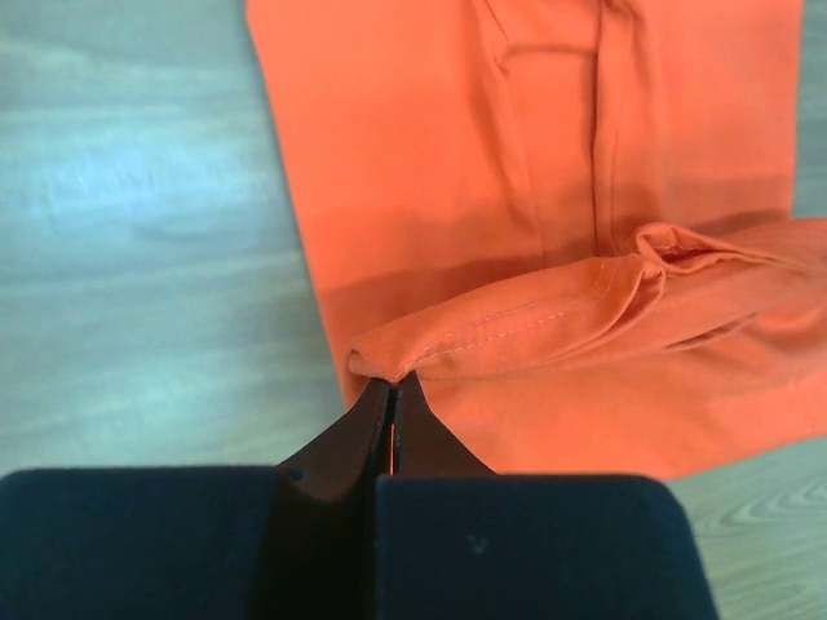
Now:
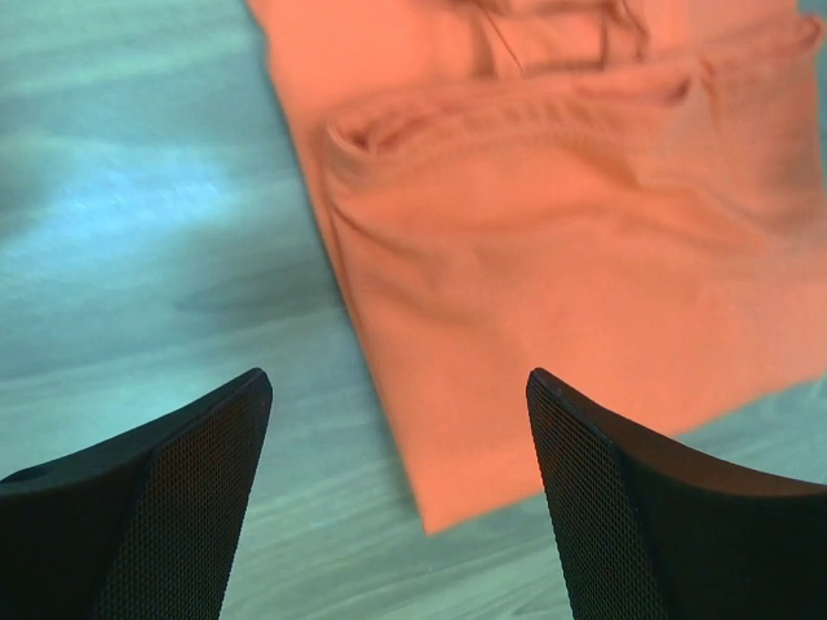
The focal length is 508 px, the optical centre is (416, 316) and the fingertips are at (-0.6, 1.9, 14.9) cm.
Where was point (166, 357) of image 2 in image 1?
[121, 284]
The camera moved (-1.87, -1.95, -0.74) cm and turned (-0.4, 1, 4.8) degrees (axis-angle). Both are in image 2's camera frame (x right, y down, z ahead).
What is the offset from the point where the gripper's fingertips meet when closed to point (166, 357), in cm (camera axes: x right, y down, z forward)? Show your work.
Same point in image 1: (121, 284)
Lens distortion: small
Without the rotation = (121, 284) rotated by (0.4, -1, -4.8) degrees = (107, 306)
Disparity in x = 107 − 166 = -59 px
Pixels from centre = 107 − 416 = -309 px
Depth = (focal length × move right − pixels from centre × move ahead) / disparity = (508 × (-1.87) − (-309) × (-0.74)) / (-59) = (-949.96 − 228.66) / (-59) = -1178.62 / (-59) = 20.0 cm
Right of the camera ≈ -10.0 cm
Down from the camera ≈ 1.6 cm
From the fingertips = (right, down, depth) − fingertips = (-10.0, 1.6, 20.0) − (-0.6, 1.9, 14.9) = (-9.4, -0.3, 5.1) cm
Between the fingers? no
